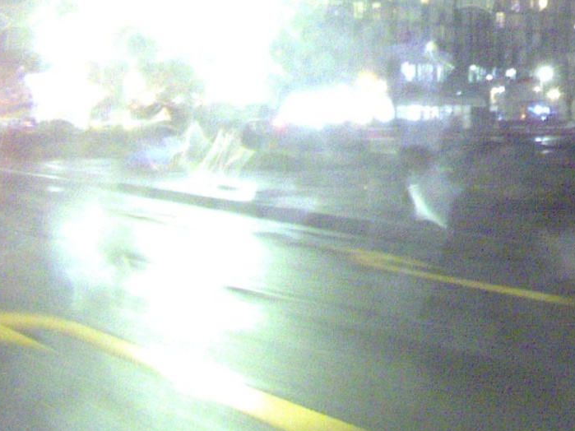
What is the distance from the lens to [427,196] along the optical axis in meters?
14.7

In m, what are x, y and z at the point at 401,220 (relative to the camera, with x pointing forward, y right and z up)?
(10.98, 1.52, -0.08)

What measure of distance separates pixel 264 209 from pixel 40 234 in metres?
3.05

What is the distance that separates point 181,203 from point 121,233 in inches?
121

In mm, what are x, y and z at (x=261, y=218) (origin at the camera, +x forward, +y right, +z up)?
(12509, -320, -24)

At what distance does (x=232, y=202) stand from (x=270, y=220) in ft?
5.84

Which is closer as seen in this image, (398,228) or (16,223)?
(398,228)

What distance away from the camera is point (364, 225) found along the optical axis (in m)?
10.6

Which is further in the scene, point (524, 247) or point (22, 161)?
point (22, 161)

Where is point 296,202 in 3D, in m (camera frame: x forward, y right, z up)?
(13.99, 0.20, 0.22)

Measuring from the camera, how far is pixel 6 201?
1707 centimetres

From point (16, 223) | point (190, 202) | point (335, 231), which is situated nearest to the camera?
point (335, 231)

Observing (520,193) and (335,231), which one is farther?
(520,193)

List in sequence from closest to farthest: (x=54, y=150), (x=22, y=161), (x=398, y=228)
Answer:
1. (x=398, y=228)
2. (x=22, y=161)
3. (x=54, y=150)

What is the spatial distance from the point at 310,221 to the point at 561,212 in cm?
382

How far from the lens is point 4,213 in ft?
47.2

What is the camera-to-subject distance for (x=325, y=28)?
232 feet

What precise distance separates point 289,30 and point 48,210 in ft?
185

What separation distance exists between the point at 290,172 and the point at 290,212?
10747 millimetres

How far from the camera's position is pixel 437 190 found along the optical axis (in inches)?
650

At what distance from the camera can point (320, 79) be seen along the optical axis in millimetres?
71172

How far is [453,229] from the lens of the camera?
32.0ft

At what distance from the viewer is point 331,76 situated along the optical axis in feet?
238
